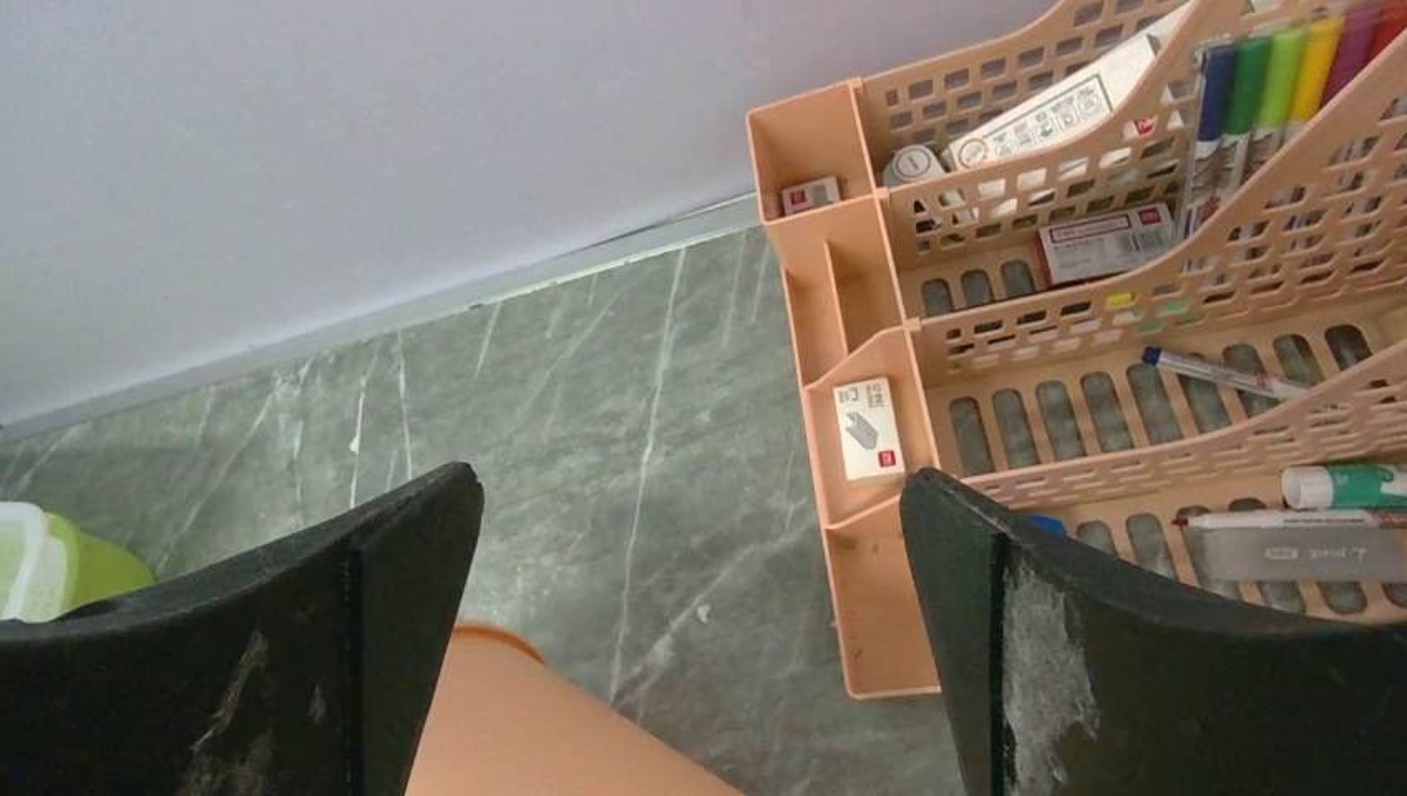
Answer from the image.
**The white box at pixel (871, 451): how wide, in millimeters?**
30 mm

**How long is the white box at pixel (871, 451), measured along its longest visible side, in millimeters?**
53 mm

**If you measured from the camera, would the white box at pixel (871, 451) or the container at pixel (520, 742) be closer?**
the container

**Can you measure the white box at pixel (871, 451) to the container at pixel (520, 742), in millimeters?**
219 mm

